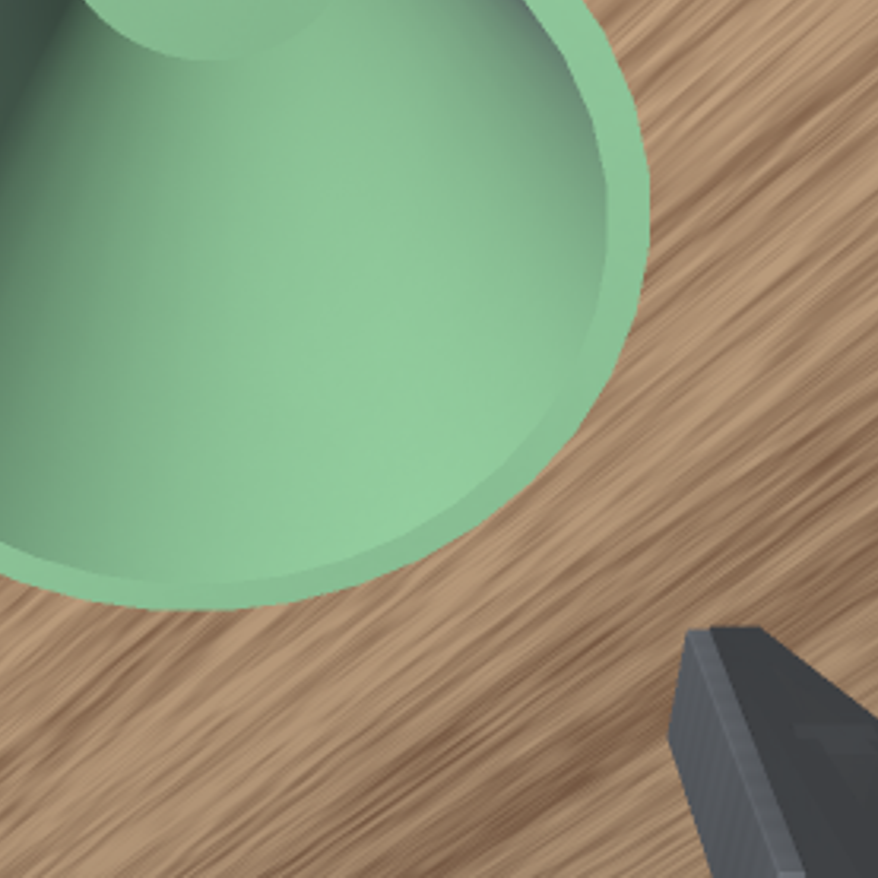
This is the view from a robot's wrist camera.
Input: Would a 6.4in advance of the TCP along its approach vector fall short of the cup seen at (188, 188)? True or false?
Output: false
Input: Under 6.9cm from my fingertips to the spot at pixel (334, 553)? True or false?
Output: true
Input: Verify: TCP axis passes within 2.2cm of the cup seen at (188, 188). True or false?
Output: true
